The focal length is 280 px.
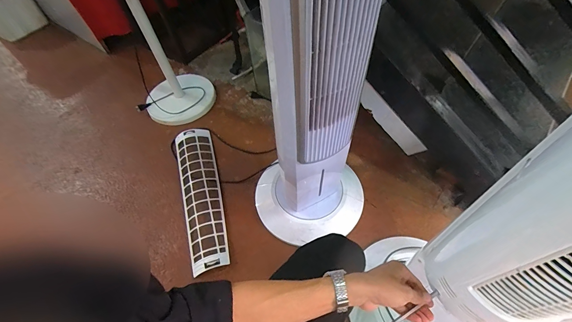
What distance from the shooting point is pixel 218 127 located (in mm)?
1156

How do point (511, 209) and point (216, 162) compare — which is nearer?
point (511, 209)

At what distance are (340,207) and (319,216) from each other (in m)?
0.071

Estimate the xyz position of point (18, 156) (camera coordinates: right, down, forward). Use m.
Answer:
(-1.147, -0.018, 1.204)

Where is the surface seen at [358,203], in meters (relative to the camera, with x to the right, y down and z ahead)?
(0.226, 0.132, 0.875)

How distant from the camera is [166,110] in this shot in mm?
1191

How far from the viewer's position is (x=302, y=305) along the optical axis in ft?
1.312

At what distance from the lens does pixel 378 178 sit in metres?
0.961

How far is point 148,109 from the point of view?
120.9 cm

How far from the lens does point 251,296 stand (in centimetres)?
39.1

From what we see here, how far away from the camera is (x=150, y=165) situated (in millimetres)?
1054

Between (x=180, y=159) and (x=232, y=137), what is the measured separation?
218mm

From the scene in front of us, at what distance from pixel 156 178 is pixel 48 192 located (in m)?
0.390

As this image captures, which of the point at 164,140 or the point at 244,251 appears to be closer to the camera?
the point at 244,251

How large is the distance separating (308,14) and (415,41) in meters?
0.534

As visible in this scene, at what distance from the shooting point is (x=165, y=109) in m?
1.198

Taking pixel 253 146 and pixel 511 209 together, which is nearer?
pixel 511 209

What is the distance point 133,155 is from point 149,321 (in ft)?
3.092

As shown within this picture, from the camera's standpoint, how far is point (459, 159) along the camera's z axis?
34.61 inches

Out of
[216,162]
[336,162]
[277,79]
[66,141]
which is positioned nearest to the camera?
[277,79]

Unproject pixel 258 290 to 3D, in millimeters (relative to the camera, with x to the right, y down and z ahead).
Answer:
(-40, 184, 399)

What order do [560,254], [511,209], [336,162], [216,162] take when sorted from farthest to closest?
[216,162]
[336,162]
[511,209]
[560,254]

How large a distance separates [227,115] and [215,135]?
12.4 centimetres
